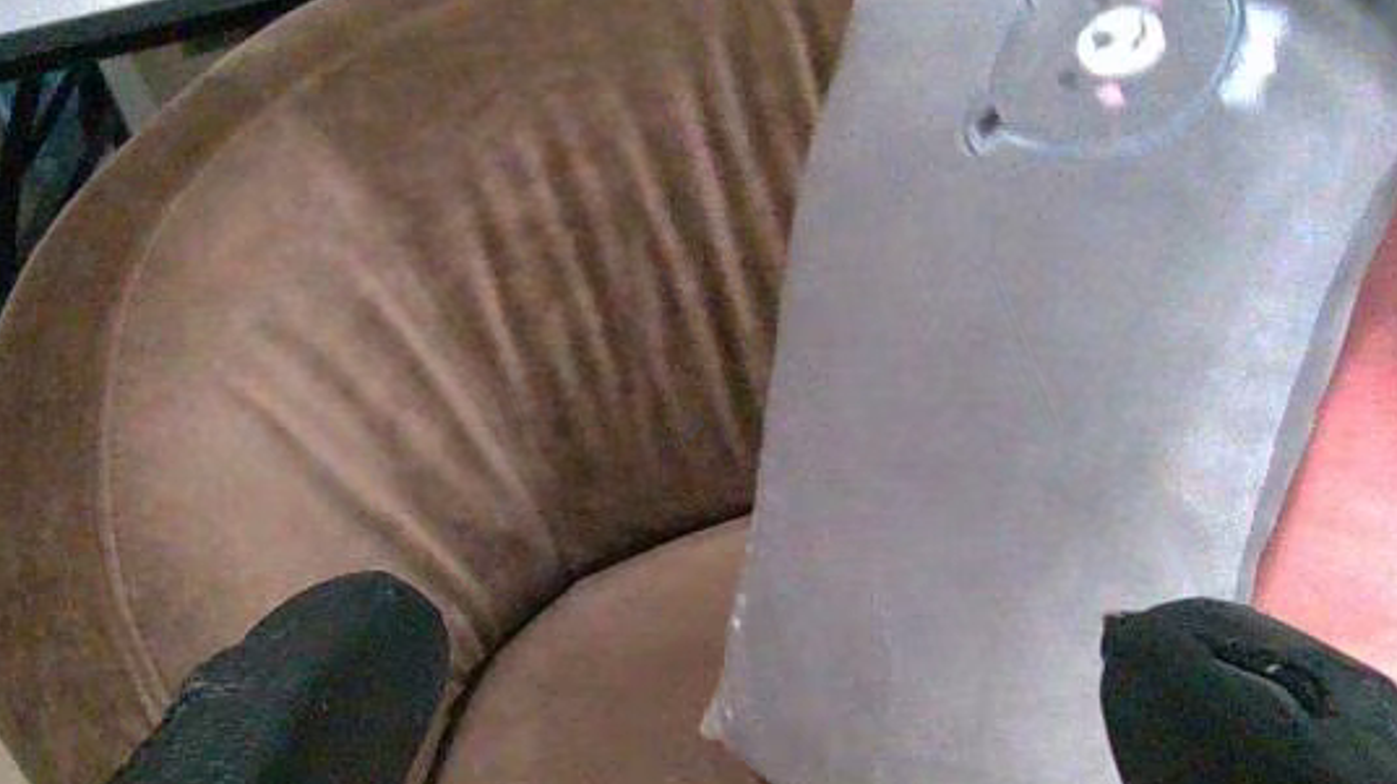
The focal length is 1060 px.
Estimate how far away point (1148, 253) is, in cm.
35.9
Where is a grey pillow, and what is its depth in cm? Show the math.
Location: (1056, 449)
Edge pixels: (787, 283), (1295, 465)
Size in the image = sqrt((1295 - 787)^2 + (465 - 283)^2) = 540 px
True size ≈ 21.1 cm
Depth = focal length * true size / size in the image = 1060 * 21.1 / 540 = 41.4 cm
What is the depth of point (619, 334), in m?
0.664
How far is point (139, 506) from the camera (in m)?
0.485
